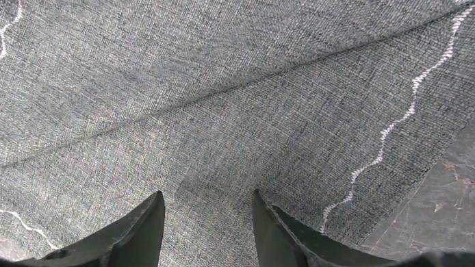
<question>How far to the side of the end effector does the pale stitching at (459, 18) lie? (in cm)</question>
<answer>From here, 9.8 cm to the right.</answer>
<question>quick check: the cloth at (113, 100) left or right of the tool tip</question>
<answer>Left, judging by the image.</answer>
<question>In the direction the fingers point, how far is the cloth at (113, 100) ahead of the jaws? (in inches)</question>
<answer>2.0 in from the fingertips.</answer>
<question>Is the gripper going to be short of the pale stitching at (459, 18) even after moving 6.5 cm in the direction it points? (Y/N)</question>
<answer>N</answer>
